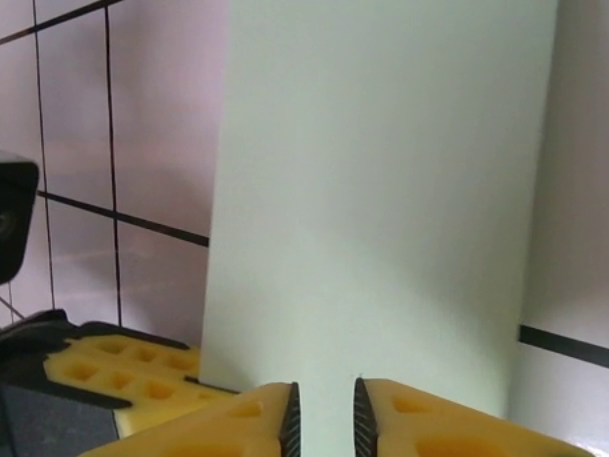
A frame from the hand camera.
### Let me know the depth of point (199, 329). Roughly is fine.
Looks like 22 cm.

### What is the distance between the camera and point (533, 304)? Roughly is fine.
About 11 cm.

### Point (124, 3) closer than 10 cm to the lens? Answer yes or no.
No.

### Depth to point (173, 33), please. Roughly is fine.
I'd estimate 20 cm.

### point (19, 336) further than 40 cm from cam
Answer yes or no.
No.

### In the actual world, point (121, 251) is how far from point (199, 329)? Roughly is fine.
7 cm or so.

